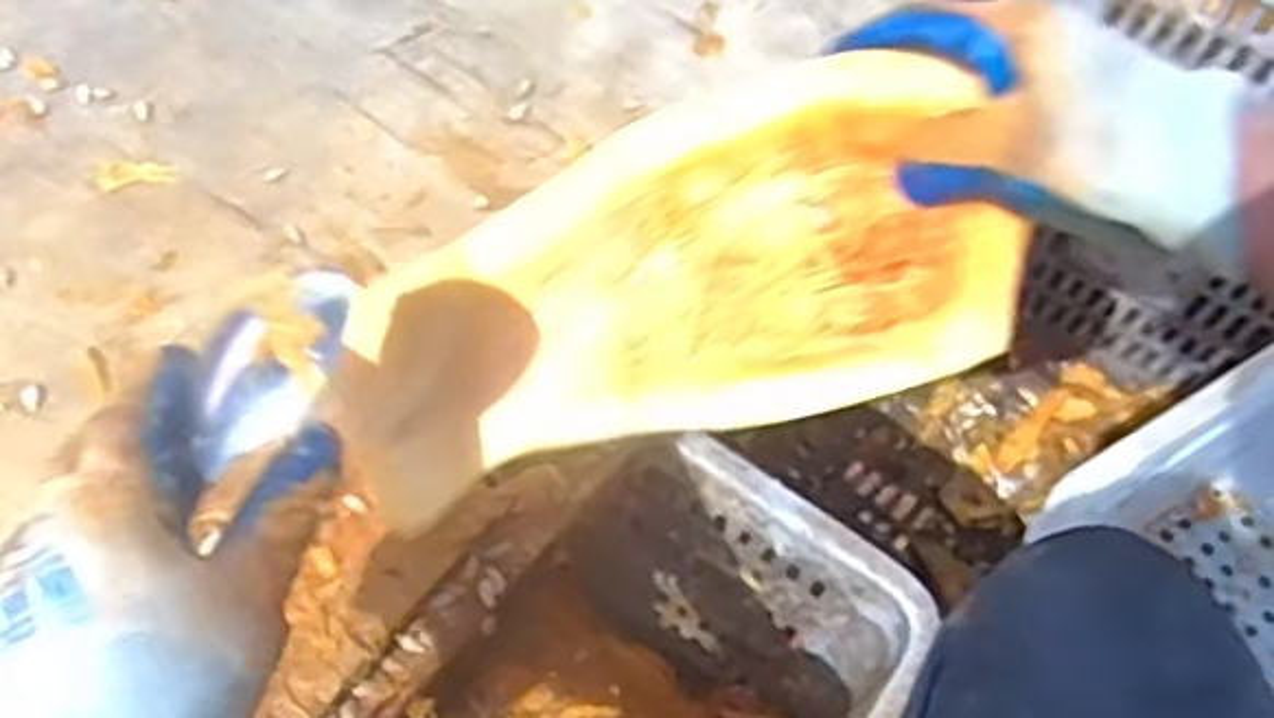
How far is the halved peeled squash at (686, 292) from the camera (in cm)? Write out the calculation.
Edges: (351, 425), (1029, 227)
Actual size ≈ 27.2 cm
Size in pixels = √((1029 - 351)² + (425 - 227)²) = 706 px
Focal length ≈ 1220 px
Distance from the camera = focal length · actual size / size in pixels = 1220 · 27.2 / 706 = 47.0 cm
